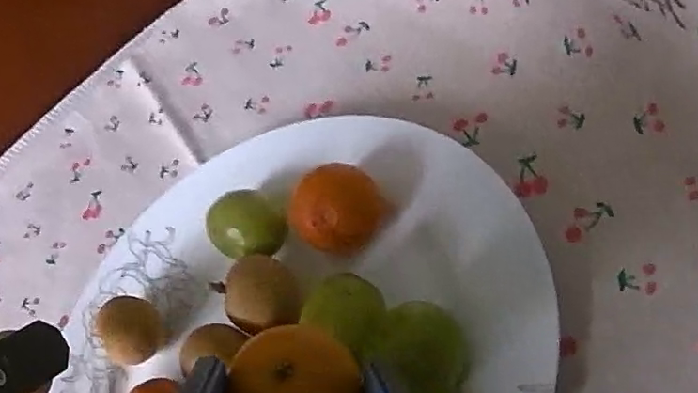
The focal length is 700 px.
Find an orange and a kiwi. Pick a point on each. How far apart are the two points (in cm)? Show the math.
Orange: at (339, 209), depth ≈ 23.7 cm
Kiwi: at (261, 293), depth ≈ 23.8 cm
Offset in the image plane ≈ 3.9 cm
Depth offset = 23.8 − 23.7 = 0.1 cm
Distance = √(offset in the image plane² + depth offset²) = √(3.9² + 0.1²) = 3.9 cm
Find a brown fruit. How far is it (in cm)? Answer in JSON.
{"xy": [292, 383], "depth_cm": 13.3}
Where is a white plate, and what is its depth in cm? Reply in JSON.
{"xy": [459, 243], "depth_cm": 22.7}
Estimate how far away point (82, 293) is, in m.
0.304
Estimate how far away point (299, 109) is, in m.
0.318
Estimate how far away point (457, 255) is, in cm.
22.5
